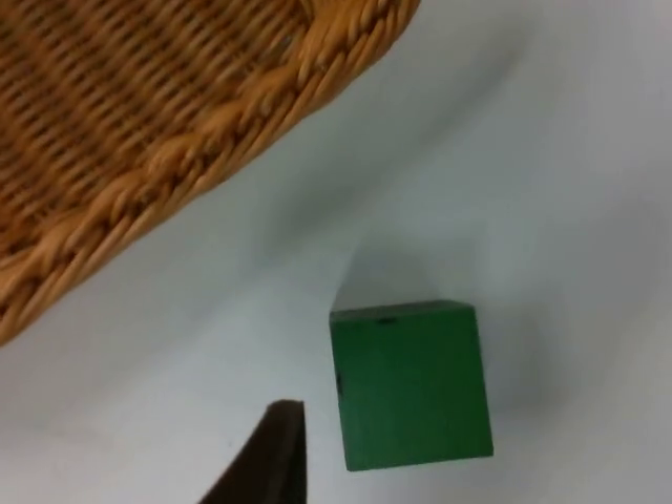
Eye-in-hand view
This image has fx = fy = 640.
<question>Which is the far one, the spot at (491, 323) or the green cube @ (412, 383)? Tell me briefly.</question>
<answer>The spot at (491, 323) is further away.</answer>
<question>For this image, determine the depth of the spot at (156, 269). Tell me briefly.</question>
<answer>Approximately 25.4 centimeters.</answer>
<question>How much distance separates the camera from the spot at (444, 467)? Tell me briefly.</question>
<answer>I'd estimate 25.6 centimeters.</answer>
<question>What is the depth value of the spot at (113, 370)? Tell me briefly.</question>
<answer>Maybe 25.3 centimeters.</answer>
